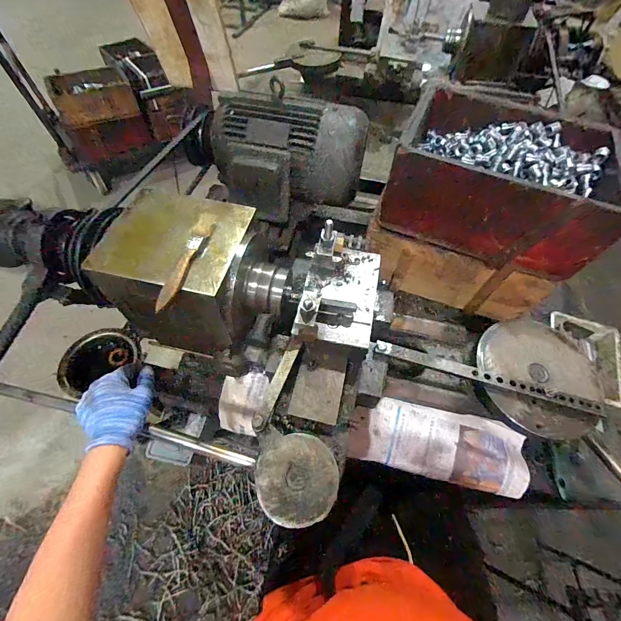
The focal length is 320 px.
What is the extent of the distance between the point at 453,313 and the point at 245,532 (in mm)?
941

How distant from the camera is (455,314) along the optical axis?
2.359ft

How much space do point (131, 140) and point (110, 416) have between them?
2070 mm

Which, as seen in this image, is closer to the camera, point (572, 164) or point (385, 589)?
point (385, 589)

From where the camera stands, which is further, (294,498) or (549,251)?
(549,251)

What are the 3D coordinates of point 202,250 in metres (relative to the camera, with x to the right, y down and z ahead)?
(-0.134, -0.074, 0.398)

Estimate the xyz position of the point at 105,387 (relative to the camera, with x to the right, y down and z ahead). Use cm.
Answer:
(-26.3, 10.0, 41.4)

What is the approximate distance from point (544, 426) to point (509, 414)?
0.163ft

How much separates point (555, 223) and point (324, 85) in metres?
1.024

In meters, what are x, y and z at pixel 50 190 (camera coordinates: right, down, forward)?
(-1.659, -0.765, 2.047)

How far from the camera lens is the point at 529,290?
1.956ft

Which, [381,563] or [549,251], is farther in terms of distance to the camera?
[549,251]

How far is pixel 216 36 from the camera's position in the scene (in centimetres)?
69.4

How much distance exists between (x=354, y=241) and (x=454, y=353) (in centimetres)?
26.2

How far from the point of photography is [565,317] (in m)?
0.671

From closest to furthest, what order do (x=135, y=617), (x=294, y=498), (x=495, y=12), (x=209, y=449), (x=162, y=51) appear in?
(x=294, y=498)
(x=209, y=449)
(x=162, y=51)
(x=495, y=12)
(x=135, y=617)

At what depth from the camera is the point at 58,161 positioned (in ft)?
6.968

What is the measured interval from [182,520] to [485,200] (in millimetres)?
1264

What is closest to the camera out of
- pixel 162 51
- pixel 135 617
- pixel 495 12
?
pixel 162 51

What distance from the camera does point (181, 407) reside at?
2.057 ft

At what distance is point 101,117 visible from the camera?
1785 mm

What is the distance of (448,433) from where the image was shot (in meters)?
0.548

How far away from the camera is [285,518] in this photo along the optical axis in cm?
36.8
